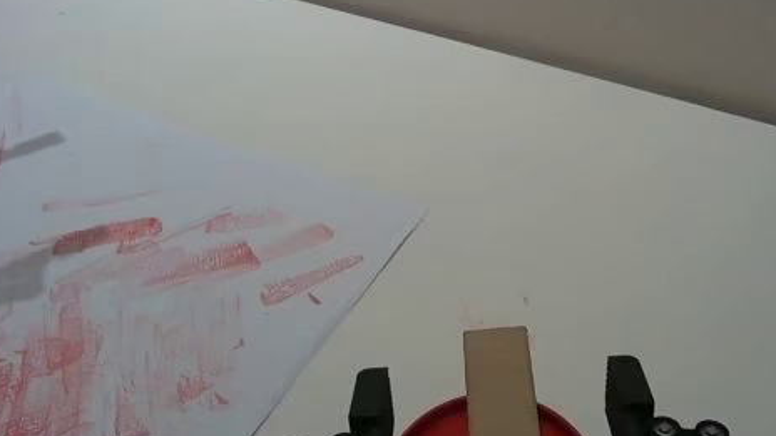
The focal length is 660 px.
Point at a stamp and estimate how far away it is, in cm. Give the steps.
Location: (500, 433)
Edge pixels: (468, 427), (538, 421)
Size in pixels = sqrt((538 - 468)^2 + (427 - 421)^2) = 70 px
Real size ≈ 1.6 cm
Distance = focal length * real size / size in pixels = 660 * 1.6 / 70 = 15.1 cm
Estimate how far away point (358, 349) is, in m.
0.242
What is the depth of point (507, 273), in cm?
27.4
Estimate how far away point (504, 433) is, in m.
0.151
